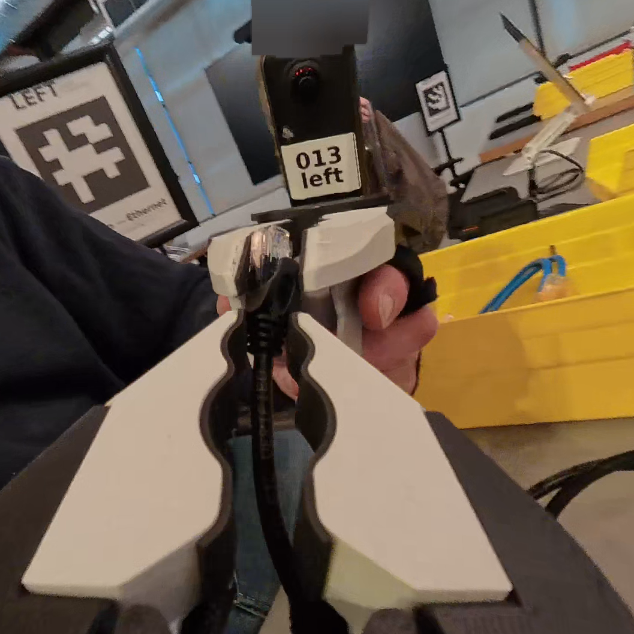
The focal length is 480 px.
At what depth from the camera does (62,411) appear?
349mm

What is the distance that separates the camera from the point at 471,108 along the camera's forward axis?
4.787m

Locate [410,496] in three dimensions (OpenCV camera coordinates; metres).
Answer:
(0.014, 0.029, 0.076)

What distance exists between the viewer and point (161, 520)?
0.220 feet

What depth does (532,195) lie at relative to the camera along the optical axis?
1.110 meters

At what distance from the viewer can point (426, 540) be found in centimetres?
6.9

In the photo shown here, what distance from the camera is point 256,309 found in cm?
13.7

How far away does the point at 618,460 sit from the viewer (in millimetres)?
273

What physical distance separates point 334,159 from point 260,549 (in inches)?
11.81

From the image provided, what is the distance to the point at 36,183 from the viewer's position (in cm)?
43.9

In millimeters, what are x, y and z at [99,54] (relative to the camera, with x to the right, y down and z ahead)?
(-345, -401, 763)

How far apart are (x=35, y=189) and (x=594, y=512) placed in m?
0.502

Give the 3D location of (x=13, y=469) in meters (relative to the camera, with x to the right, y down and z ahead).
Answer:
(-0.203, 0.103, 0.291)

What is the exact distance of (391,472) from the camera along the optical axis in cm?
8.0
